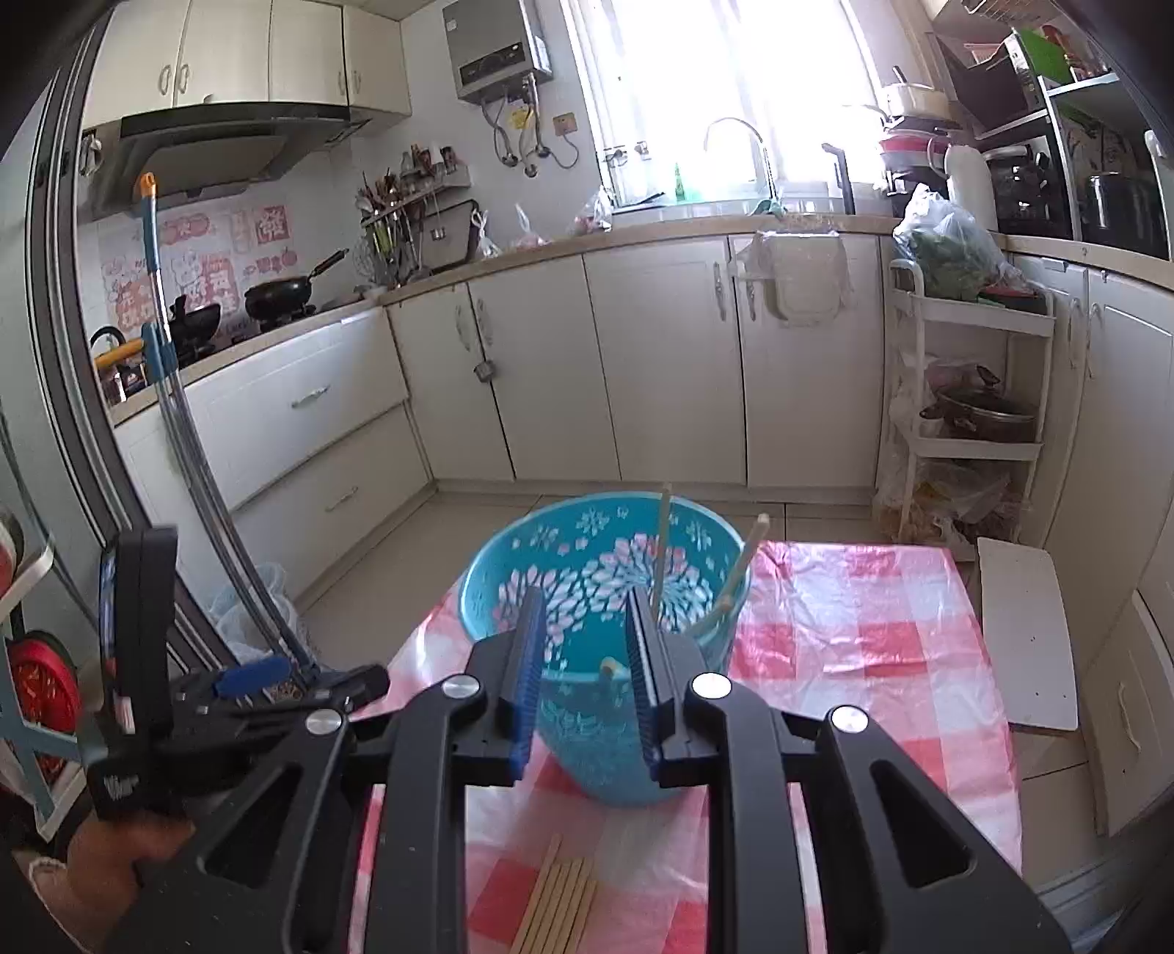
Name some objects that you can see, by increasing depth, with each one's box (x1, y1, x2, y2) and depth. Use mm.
- blue plastic basket: [459, 492, 749, 805]; 268 mm
- white rolling cart: [888, 259, 1055, 539]; 663 mm
- white towel: [737, 233, 851, 325]; 756 mm
- black frying pan: [245, 249, 349, 322]; 1125 mm
- clear plastic bag: [568, 186, 613, 236]; 1246 mm
- clear plastic bag: [470, 211, 502, 261]; 1246 mm

